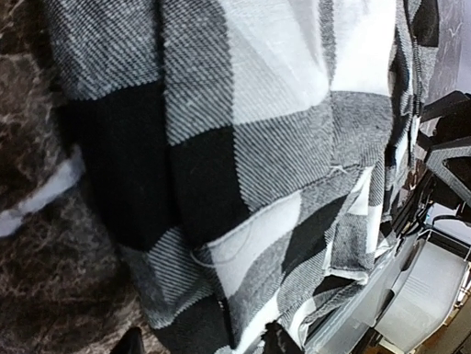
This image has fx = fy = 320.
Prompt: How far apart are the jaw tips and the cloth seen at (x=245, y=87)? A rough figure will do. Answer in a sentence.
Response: From the end effector fingertips to the cloth seen at (x=245, y=87) it is 0.08 meters.

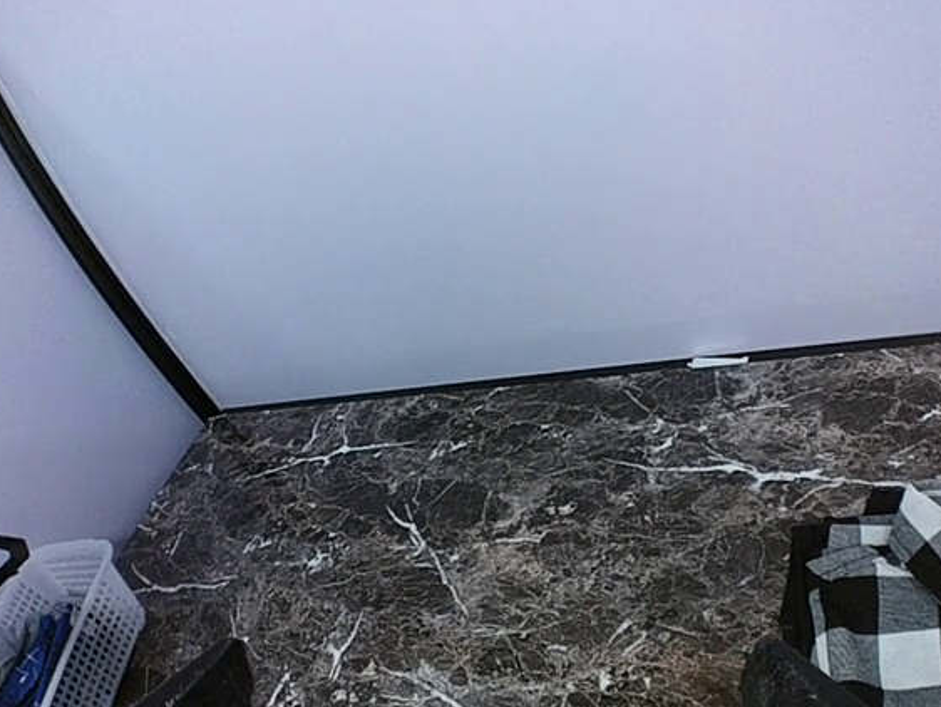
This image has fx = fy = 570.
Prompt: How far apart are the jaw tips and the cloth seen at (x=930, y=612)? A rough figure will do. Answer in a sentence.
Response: From the end effector fingertips to the cloth seen at (x=930, y=612) it is 0.30 meters.

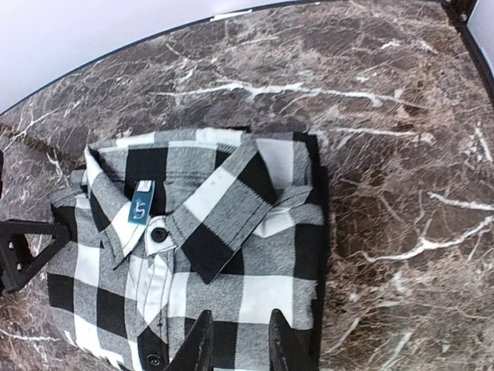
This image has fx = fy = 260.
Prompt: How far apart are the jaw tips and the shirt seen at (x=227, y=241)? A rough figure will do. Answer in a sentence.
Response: From the end effector fingertips to the shirt seen at (x=227, y=241) it is 0.08 meters.

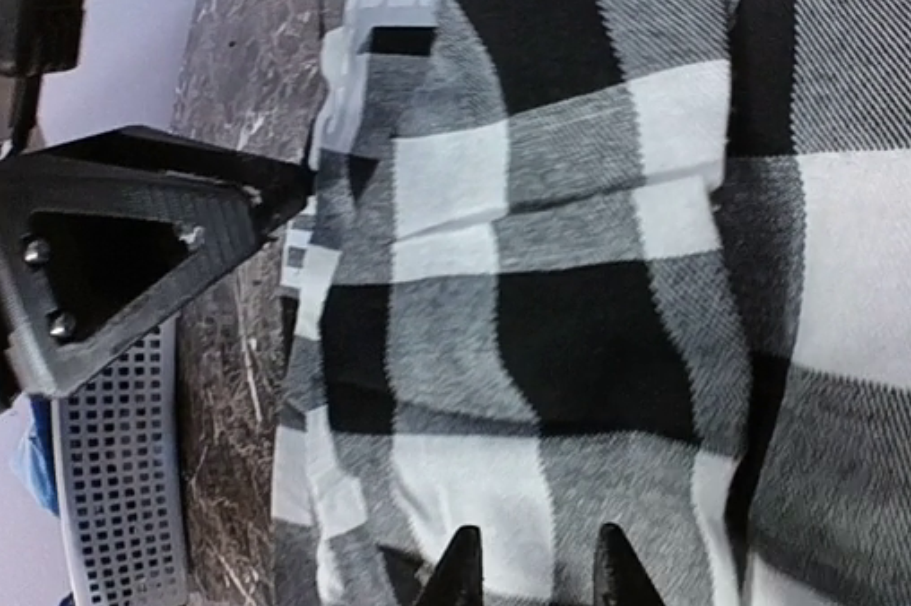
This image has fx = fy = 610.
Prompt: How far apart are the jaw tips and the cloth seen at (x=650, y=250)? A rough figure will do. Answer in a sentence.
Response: From the end effector fingertips to the cloth seen at (x=650, y=250) it is 0.05 meters.

